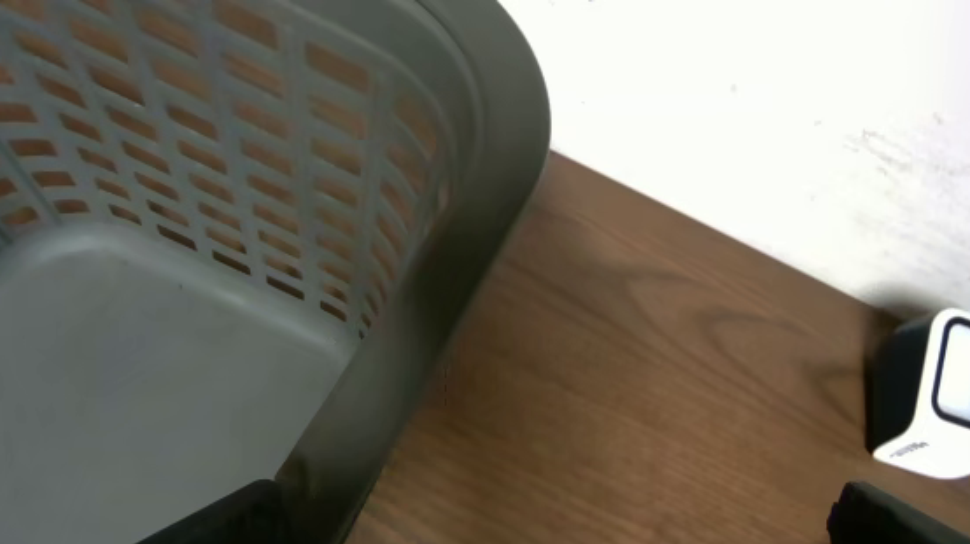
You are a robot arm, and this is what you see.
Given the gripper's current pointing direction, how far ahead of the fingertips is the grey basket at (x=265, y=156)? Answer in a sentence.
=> The along-axis distance from the fingertips to the grey basket at (x=265, y=156) works out to 7.4 in.
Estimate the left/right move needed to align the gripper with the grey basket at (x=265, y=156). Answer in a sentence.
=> Seen from the wrist camera, the grey basket at (x=265, y=156) is offset from the fingertips by 5.0 in to the left.
